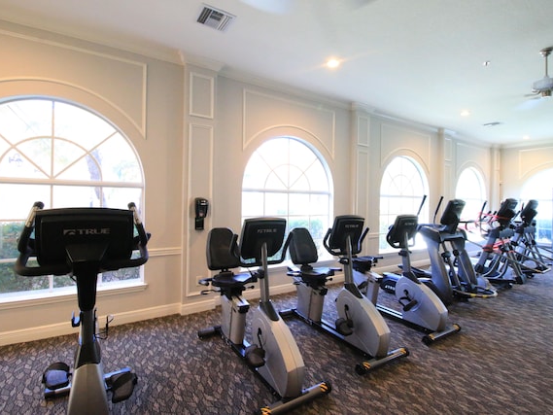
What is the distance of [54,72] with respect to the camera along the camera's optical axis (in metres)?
3.01

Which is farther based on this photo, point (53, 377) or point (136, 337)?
point (136, 337)

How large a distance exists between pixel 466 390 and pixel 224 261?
7.48 feet

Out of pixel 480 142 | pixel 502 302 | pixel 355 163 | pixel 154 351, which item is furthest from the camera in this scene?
pixel 480 142

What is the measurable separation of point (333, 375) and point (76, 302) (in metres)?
2.72

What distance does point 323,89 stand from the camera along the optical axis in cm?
453

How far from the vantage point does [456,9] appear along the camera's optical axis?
246cm

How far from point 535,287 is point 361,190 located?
3386mm

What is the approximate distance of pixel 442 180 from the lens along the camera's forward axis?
6.58 metres

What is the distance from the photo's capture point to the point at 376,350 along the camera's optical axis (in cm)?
245

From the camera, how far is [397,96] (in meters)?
4.70

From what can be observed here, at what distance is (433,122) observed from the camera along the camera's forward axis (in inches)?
242

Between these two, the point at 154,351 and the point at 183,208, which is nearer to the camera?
the point at 154,351

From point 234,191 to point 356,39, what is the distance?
2334 mm

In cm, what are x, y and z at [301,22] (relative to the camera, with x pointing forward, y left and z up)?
(280, -25, 178)

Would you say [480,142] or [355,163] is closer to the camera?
[355,163]

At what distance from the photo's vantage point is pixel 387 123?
5700 millimetres

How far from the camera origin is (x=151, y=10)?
2.70 metres

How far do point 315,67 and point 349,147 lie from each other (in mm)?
1830

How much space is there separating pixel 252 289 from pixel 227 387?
6.30ft

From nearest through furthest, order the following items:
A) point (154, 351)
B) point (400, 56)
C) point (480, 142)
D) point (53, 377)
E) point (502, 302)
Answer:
point (53, 377) < point (154, 351) < point (400, 56) < point (502, 302) < point (480, 142)

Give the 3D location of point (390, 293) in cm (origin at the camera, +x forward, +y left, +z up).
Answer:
(434, -173, -130)

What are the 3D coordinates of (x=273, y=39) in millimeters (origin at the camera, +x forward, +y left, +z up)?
(3108, 26, 1796)
